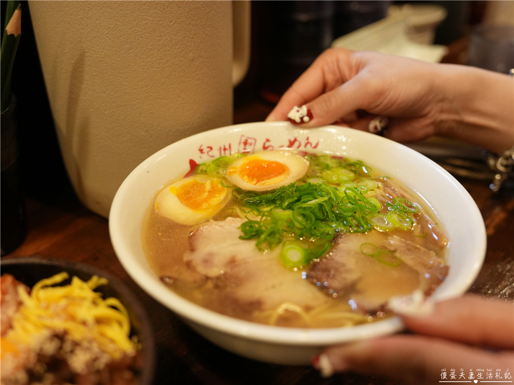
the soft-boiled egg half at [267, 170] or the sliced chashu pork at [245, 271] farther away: The soft-boiled egg half
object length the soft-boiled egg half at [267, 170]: 5.8 centimeters
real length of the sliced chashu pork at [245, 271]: 7.8 centimeters
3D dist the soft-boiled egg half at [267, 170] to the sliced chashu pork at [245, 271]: 10.0 centimeters
